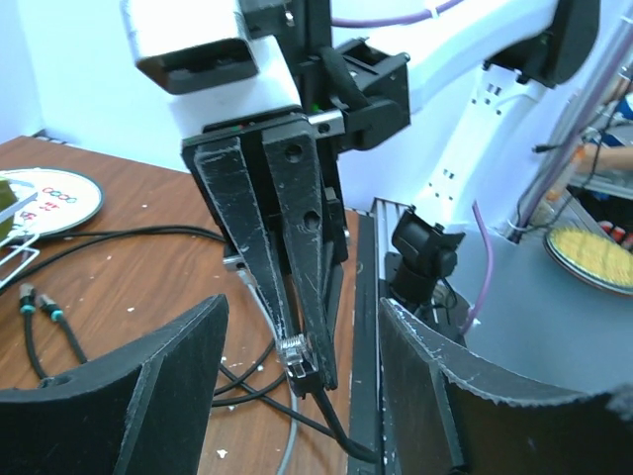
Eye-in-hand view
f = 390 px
If we only count the gripper's forward direction, how far is the plug at pixel x=49, y=307 from the fingertips, in cm?
=> 16.1 cm
Q: lateral offset of the plug at pixel x=49, y=307 from the end effector's fingertips. [cm]
=> left 31.1 cm
